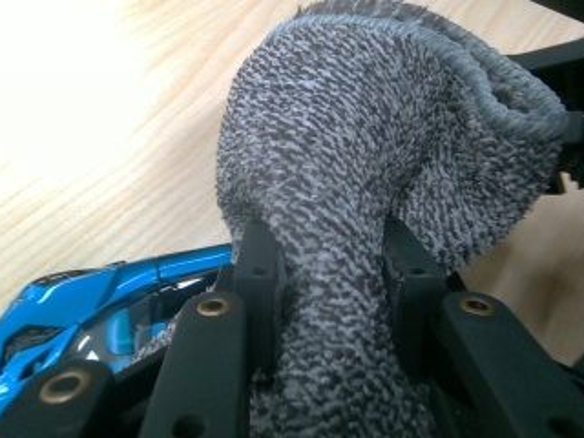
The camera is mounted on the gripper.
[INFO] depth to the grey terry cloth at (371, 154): 9.2 cm
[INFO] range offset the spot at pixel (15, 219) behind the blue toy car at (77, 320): 4.0 cm
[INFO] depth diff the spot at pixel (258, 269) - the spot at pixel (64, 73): -12.7 cm
